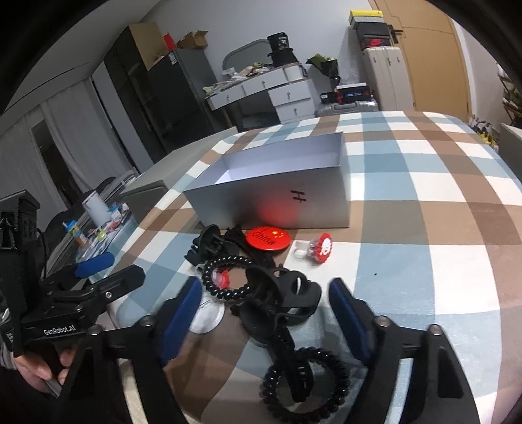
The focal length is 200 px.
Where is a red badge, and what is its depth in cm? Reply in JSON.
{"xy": [272, 239], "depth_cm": 18.6}
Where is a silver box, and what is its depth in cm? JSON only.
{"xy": [289, 183], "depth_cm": 16.9}
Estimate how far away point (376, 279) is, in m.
0.13
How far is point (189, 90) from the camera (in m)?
1.53
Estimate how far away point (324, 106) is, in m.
1.19
